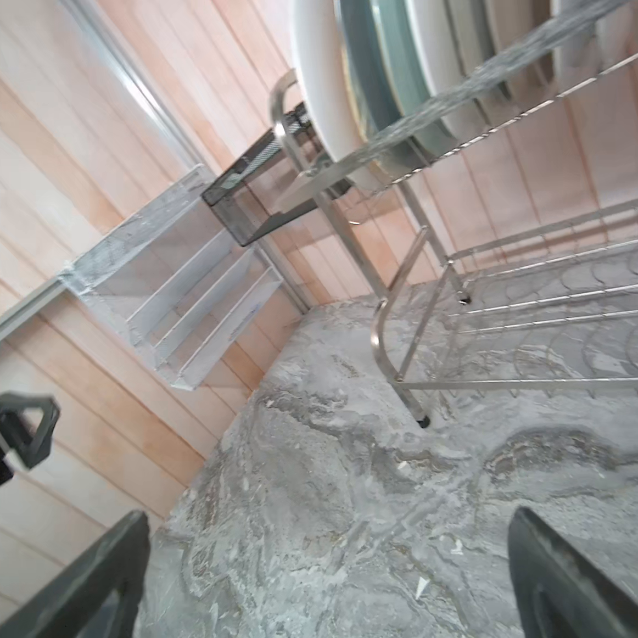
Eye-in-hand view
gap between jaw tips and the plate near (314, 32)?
I'd put it at 30.9 centimetres.
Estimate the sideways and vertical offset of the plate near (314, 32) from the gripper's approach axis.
It's 1.5 centimetres to the left and 14.6 centimetres up in the gripper's frame.
